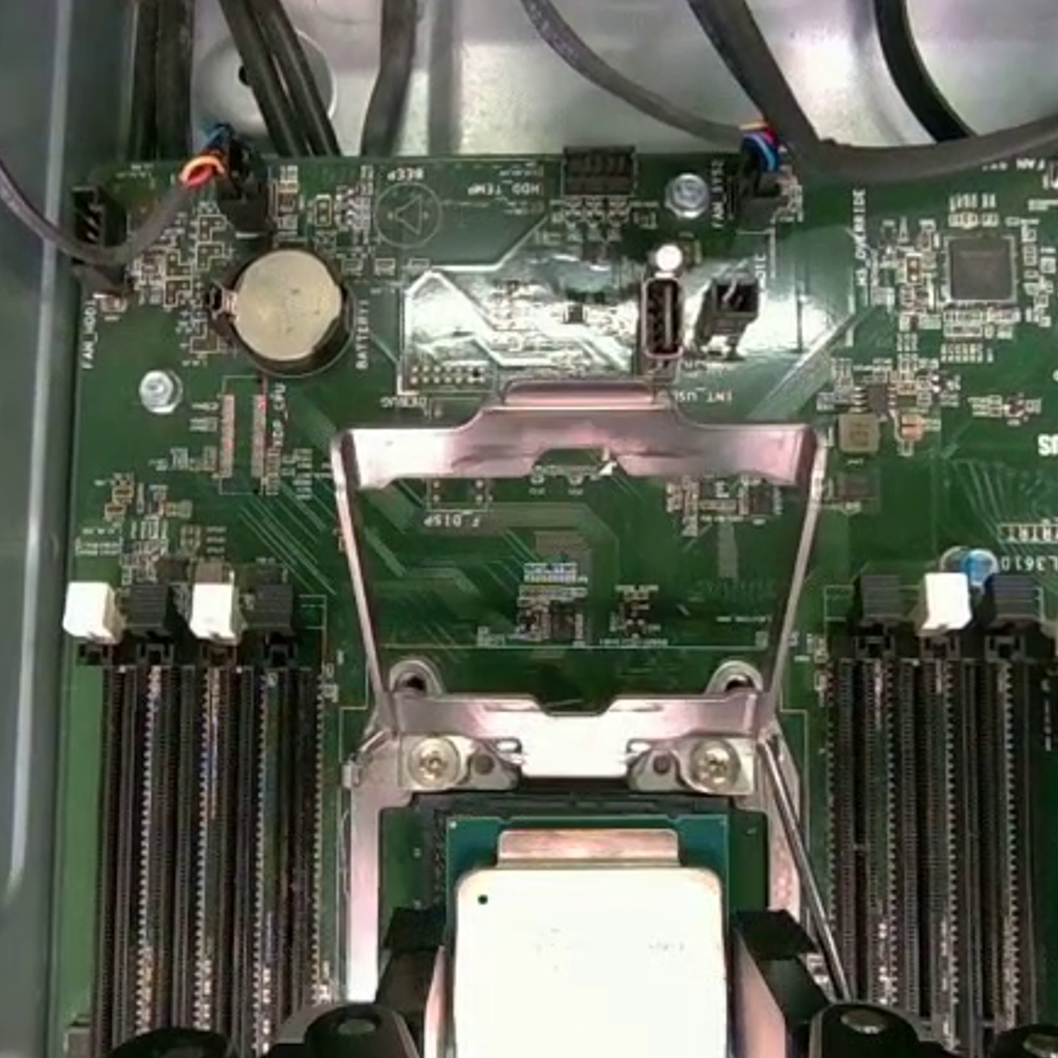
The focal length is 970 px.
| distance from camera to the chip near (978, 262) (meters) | 0.170 |
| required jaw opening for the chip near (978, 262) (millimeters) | 11 |
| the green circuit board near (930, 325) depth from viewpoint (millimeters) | 170 |
